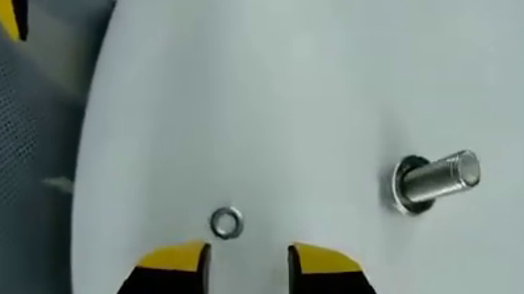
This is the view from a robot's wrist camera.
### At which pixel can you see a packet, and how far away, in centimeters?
packet not visible

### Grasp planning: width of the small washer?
2.0 cm

